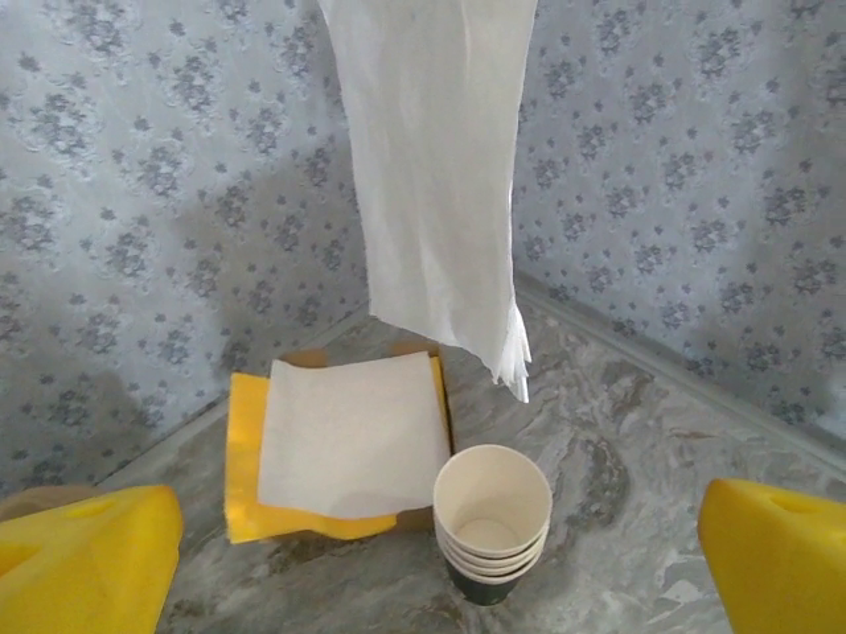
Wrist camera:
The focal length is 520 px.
Prompt: Not the length, the width: how wide is the white napkin at pixel (353,439)?
Response: 19.2 centimeters

Prompt: Give me the depth of the white napkin at pixel (353,439).
Response: 55.8 centimeters

